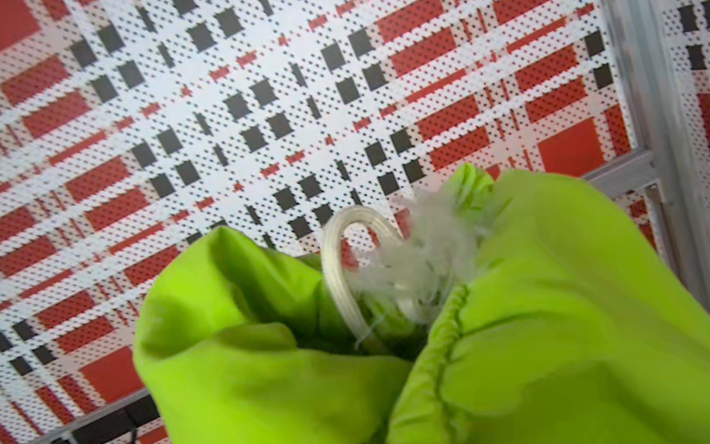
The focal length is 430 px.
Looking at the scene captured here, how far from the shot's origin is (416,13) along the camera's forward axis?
0.43 meters

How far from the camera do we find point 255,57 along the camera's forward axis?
448 mm

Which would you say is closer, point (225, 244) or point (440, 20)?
point (225, 244)

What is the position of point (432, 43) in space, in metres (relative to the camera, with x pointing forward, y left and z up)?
(0.438, -0.083, 0.172)

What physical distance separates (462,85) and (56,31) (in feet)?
1.32

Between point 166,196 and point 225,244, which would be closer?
point 225,244

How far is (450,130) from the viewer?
1.512 feet

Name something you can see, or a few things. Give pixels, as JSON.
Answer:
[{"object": "folds", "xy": [575, 380]}, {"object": "white frayed cord", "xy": [333, 260]}]

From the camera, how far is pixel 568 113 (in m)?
0.45

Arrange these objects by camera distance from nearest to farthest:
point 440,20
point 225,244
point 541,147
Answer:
point 225,244 < point 440,20 < point 541,147

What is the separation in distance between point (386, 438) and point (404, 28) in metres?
0.42

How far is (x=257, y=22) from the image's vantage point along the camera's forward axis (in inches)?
17.31

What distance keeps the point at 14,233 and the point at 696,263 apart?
2.500 feet

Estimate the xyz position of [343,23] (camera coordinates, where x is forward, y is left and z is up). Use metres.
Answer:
(0.437, 0.009, 0.187)

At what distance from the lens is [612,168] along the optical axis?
43.9 centimetres

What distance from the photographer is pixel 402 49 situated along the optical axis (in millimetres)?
441

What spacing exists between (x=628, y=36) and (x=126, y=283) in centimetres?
59.5

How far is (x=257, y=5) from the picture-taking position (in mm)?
436
